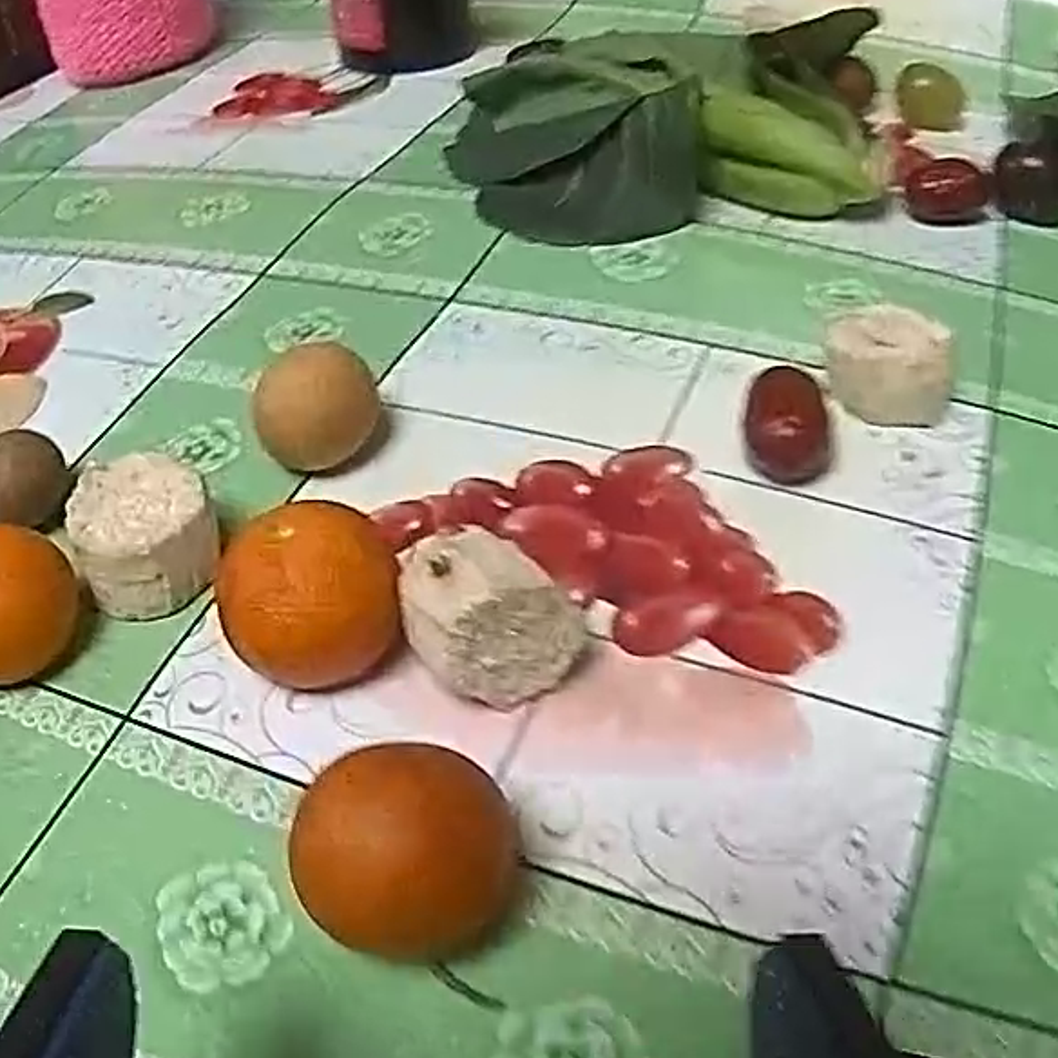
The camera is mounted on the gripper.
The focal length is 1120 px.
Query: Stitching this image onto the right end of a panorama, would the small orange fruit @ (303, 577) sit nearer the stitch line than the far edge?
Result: yes
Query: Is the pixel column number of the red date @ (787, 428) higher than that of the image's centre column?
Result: yes
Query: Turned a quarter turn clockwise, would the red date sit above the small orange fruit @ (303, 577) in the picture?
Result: no
